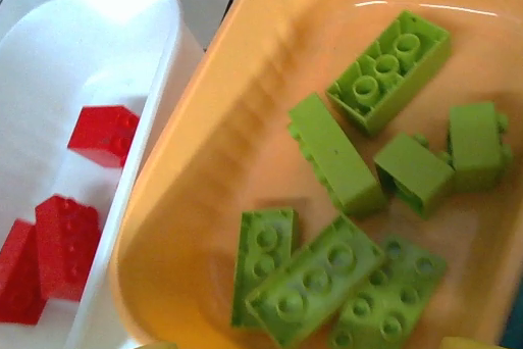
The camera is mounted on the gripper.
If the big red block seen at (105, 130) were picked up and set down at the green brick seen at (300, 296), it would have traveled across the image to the right.
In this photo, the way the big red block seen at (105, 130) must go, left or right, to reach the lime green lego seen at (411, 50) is right.
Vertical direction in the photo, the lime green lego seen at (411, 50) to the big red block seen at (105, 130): down.
